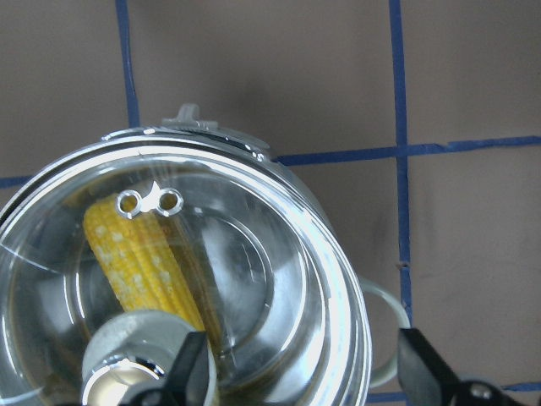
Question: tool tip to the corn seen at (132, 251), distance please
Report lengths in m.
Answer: about 0.158 m

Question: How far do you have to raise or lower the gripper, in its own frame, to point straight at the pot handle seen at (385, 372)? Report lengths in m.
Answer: 0.062 m down

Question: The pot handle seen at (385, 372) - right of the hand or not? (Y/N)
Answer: Y

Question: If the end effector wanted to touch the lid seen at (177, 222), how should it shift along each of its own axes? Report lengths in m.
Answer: 0.087 m left, then 0.026 m up, then 0.154 m forward

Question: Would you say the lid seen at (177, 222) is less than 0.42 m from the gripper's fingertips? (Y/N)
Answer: Y

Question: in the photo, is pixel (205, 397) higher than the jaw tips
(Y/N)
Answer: N

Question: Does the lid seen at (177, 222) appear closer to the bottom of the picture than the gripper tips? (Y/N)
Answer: N

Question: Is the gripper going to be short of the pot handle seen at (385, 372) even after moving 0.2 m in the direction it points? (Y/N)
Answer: N

